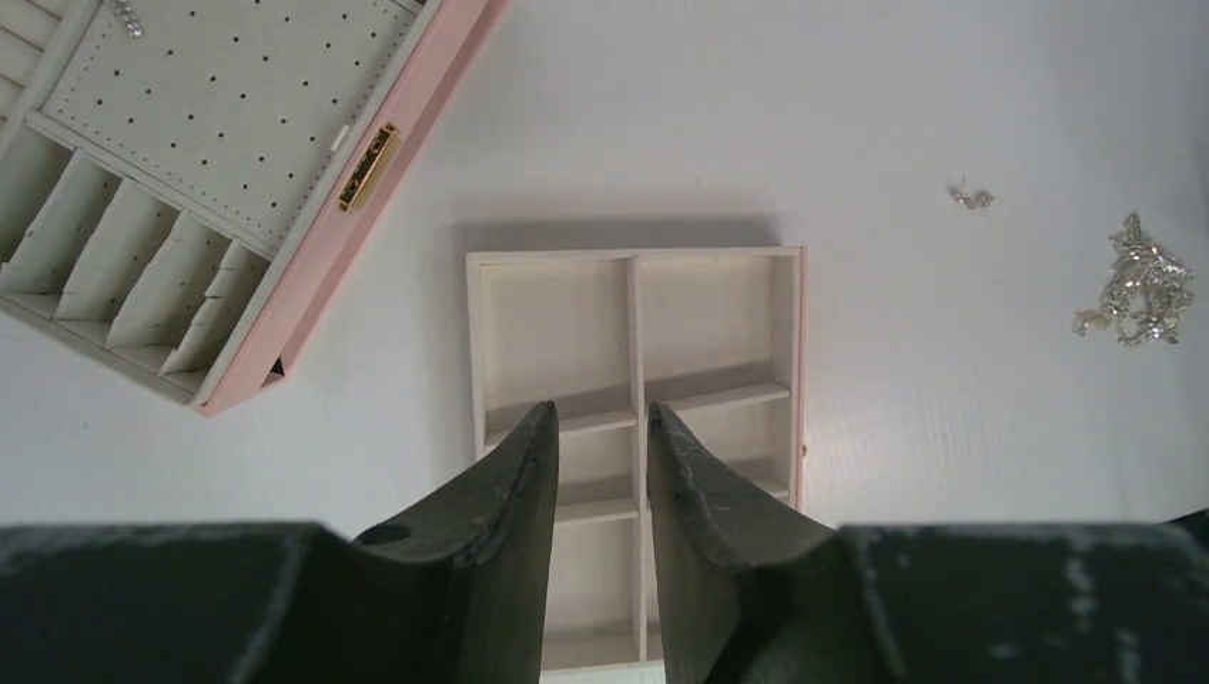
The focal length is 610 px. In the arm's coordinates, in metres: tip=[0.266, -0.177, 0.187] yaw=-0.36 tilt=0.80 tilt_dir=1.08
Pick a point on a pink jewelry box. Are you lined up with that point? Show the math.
Pink jewelry box: pixel (211, 141)
Spot straight below the gripper: (561, 348)
Offset right in the image ≈ -0.133 m
Offset up in the image ≈ 0.087 m
Image right, in the arm's axes = (cos(yaw), sin(yaw)) = (cos(-0.36), sin(-0.36)) = (0.936, -0.352)
Image up, in the arm's axes = (-sin(yaw), cos(yaw)) = (0.352, 0.936)
Move = offset right * image right + offset up * image up = -0.133 * (0.936, -0.352) + 0.087 * (0.352, 0.936) = (-0.094, 0.128) m
New position = tip + move = (0.266, -0.177) + (-0.094, 0.128) = (0.172, -0.049) m
Distance to move = sqrt((-0.094)^2 + 0.128^2) = 0.159 m
Lined up (within 0.02 m)? 0.159 >= 0.02, so no
